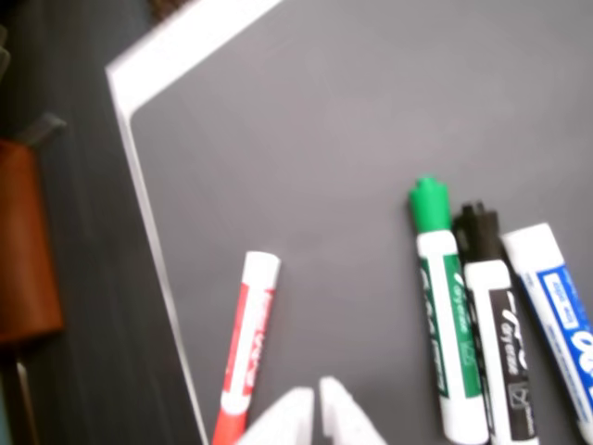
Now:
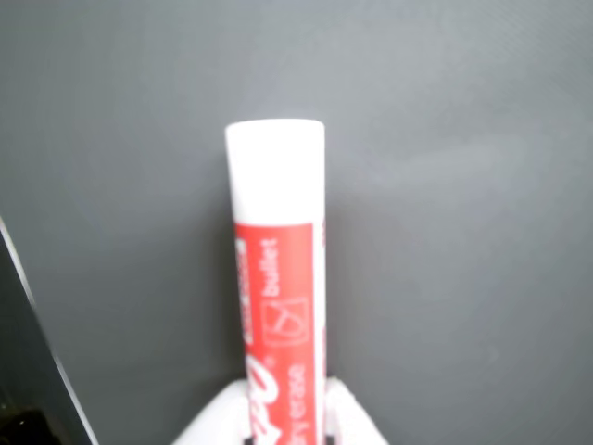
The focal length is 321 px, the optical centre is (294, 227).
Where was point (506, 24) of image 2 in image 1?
[342, 196]
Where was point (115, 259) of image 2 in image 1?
[210, 303]
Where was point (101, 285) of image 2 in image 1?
[204, 316]
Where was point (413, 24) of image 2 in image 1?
[311, 201]
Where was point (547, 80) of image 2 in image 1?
[361, 213]
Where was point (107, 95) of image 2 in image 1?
[210, 237]
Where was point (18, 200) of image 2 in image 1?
[174, 281]
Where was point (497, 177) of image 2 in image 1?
[351, 252]
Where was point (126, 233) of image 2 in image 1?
[214, 291]
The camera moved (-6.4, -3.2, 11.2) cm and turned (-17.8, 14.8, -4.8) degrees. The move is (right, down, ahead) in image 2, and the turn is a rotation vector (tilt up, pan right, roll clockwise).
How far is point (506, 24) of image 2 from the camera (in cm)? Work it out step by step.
Match in image 1: (342, 196)
Lens distortion: small
Without the rotation = (342, 196) rotated by (17.8, -14.8, 4.8) degrees = (266, 90)
Shift in x = 266 - 506 = -240 px
Pixels from centre = 266 - 294 = -28 px
Depth = (focal length * move right - pixels from centre * move ahead) / shift = (321 * (-6.4) - (-28) * 11.2) / (-240) = (-2054.4 - (-313.6)) / (-240) = -1740.8 / (-240) = 7.3 cm
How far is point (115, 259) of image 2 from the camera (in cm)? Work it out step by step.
Match in image 1: (210, 303)
Lens distortion: small
Without the rotation = (210, 303) rotated by (17.8, -14.8, 4.8) degrees = (113, 192)
Shift in y = 192 - 259 = -67 px
Pixels from centre = 192 - 227 = -35 px
Depth = (focal length * move down - pixels from centre * move ahead) / shift = (321 * (-3.2) - (-35) * 11.2) / (-67) = (-1027.2 - (-392)) / (-67) = -635.2 / (-67) = 9.5 cm
